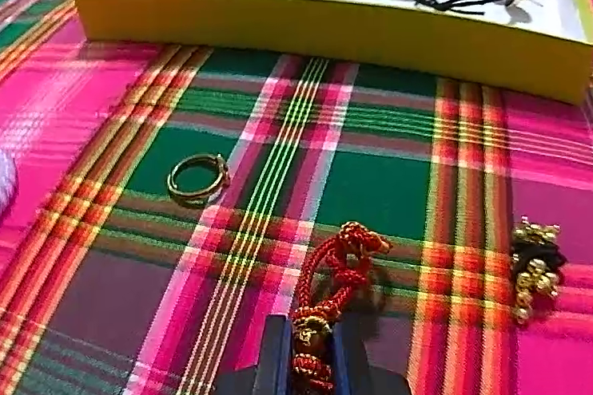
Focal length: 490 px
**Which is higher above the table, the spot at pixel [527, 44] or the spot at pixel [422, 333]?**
The spot at pixel [527, 44] is higher.

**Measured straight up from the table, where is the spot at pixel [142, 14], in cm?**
It's 1.9 centimeters up.

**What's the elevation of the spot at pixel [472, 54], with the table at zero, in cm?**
It's 1.5 centimeters up.

